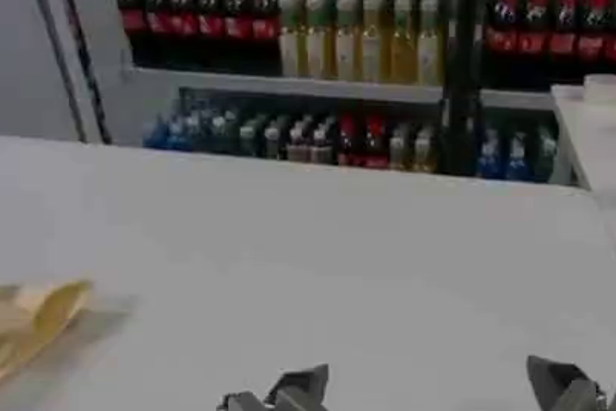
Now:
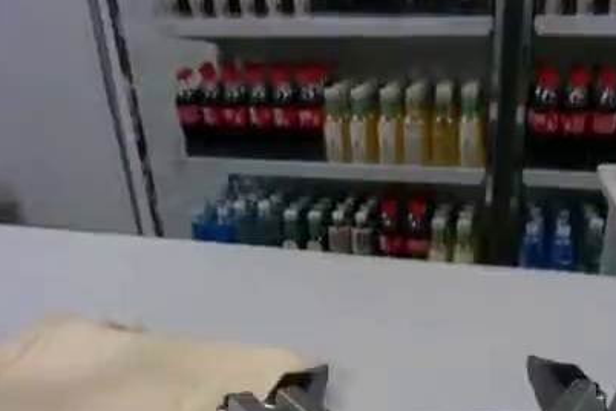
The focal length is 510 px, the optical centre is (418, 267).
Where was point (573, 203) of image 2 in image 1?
[529, 126]
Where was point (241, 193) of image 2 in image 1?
[194, 109]
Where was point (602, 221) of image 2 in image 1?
[554, 142]
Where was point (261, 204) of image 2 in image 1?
[216, 121]
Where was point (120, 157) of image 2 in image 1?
[58, 65]
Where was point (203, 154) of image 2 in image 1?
[151, 65]
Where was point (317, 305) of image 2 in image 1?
[281, 208]
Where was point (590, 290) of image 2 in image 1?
[536, 200]
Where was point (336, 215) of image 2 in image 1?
[294, 133]
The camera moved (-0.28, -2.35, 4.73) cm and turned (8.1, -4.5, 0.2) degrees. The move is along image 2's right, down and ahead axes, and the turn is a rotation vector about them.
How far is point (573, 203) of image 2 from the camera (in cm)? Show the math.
Match in image 1: (529, 126)
Lens distortion: small
Corrected for the turn = (529, 126) rotated by (-8.1, 4.5, -0.2) degrees = (568, 199)
Shift in x = 568 − 573 = -5 px, too small to triangulate
Depth by eye ≈ 147.1 cm
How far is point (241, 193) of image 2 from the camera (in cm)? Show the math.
Match in image 1: (194, 109)
Lens distortion: small
Corrected for the turn = (194, 109) rotated by (-8.1, 4.5, -0.2) degrees = (246, 189)
Shift in x = 246 − 241 = 5 px, too small to triangulate
Depth by eye ≈ 164.7 cm
